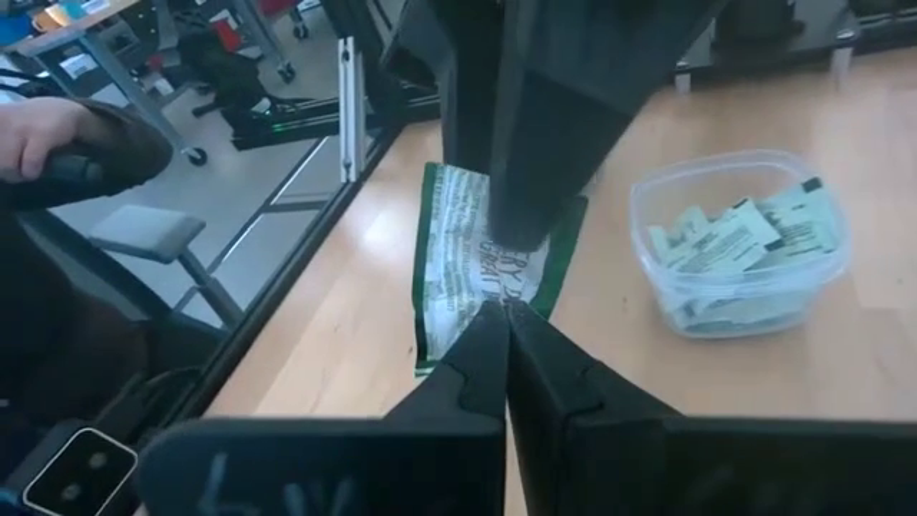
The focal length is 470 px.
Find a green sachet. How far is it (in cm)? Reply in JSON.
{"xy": [469, 271], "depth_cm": 11.3}
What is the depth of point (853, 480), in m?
0.035
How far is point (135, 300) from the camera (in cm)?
98.3
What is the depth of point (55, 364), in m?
0.568
